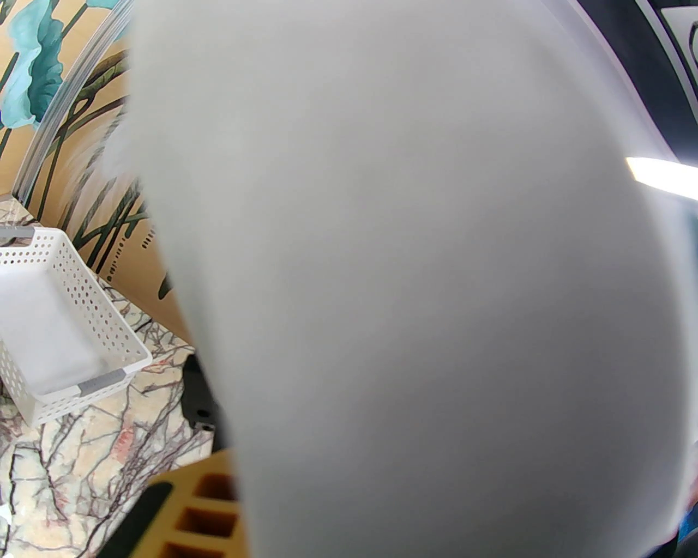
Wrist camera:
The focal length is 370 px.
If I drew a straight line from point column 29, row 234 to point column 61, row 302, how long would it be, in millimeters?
127

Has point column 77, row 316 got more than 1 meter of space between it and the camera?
No

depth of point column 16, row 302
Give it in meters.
0.396

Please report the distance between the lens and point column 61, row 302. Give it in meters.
0.482

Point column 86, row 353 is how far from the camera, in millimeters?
450

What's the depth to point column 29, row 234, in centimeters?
42.8

